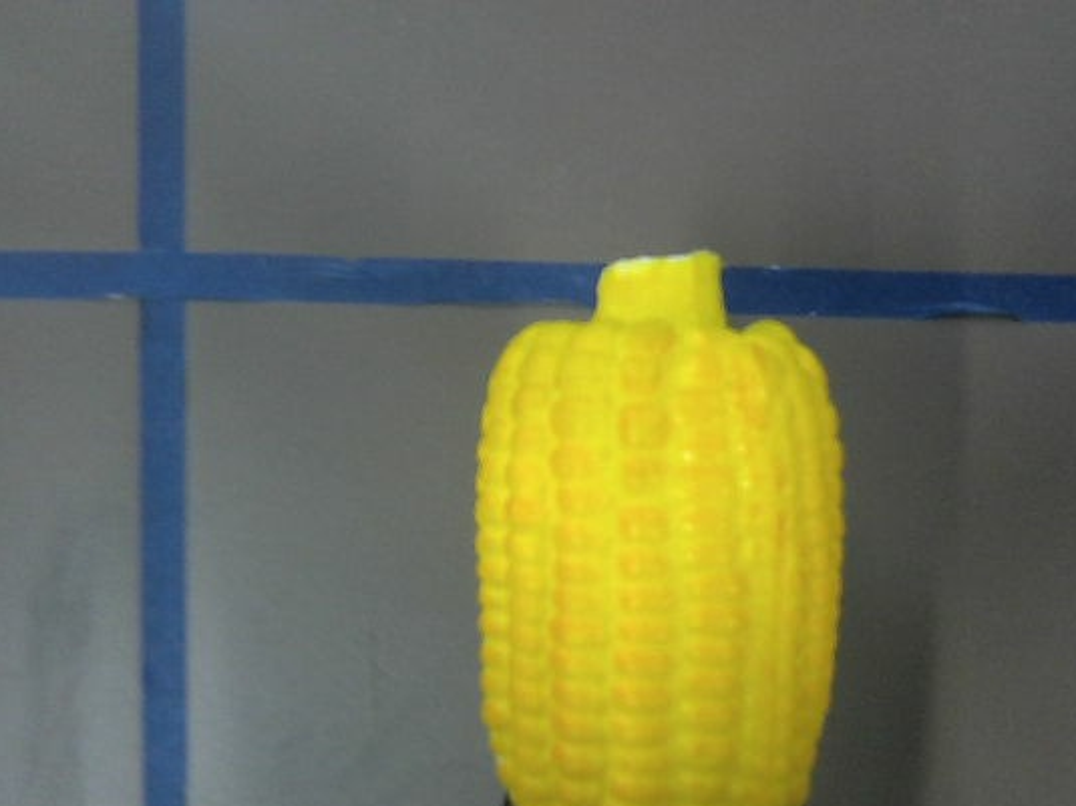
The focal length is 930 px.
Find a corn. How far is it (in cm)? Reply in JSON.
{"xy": [662, 517], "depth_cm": 11.0}
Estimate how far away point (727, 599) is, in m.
0.112
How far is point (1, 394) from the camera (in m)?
0.198
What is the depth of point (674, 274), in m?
0.124
